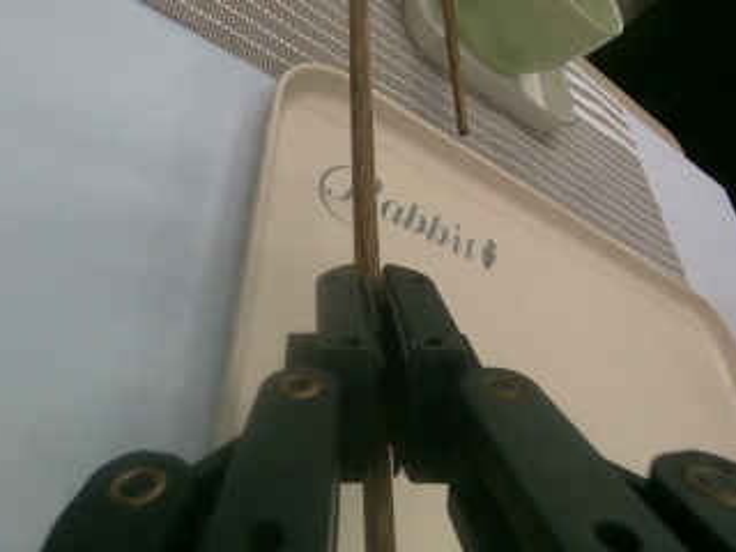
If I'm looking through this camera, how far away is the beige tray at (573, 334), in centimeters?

around 26.8 cm

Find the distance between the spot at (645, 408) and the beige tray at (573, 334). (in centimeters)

around 6.2 cm

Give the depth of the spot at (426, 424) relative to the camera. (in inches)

around 3.0 in

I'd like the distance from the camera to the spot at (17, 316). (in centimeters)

around 11.3 cm

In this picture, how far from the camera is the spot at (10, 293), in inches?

around 4.5 in

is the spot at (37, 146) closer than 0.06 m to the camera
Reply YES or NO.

NO

